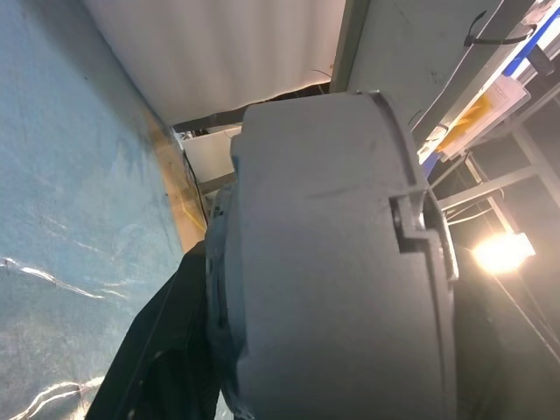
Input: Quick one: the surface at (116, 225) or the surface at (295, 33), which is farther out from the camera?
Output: the surface at (295, 33)
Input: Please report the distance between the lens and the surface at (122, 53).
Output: 59.0 centimetres
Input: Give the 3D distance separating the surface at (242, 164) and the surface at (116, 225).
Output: 28.7 centimetres
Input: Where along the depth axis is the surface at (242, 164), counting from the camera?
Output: 6.9 centimetres
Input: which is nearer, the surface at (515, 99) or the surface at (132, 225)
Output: the surface at (132, 225)
